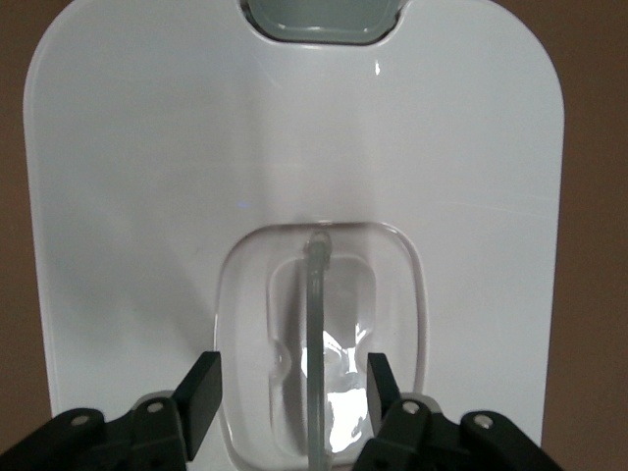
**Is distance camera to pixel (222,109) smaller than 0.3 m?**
Yes.

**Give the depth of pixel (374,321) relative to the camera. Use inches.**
6.8 in.

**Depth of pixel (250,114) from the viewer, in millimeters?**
153 mm.

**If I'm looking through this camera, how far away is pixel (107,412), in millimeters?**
163 mm.

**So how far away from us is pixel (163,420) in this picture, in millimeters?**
107 mm.

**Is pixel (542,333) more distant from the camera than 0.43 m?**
No.

